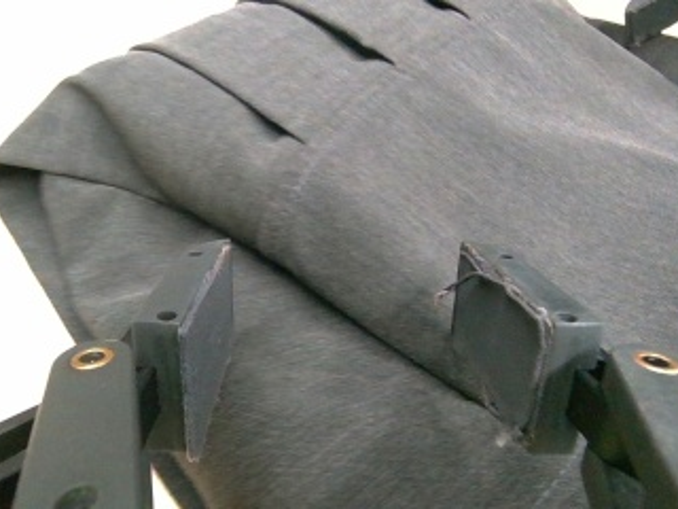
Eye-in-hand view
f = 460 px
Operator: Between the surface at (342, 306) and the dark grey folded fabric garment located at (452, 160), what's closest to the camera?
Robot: The surface at (342, 306).
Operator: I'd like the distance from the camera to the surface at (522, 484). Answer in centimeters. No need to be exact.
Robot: 9 cm.
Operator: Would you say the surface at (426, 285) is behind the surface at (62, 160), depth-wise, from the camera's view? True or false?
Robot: False.
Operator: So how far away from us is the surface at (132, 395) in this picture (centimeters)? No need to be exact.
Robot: 6 cm.
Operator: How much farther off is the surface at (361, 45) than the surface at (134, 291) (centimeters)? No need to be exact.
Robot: 5 cm.
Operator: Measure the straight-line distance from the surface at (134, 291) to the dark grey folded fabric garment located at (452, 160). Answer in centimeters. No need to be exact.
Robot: 10 cm.
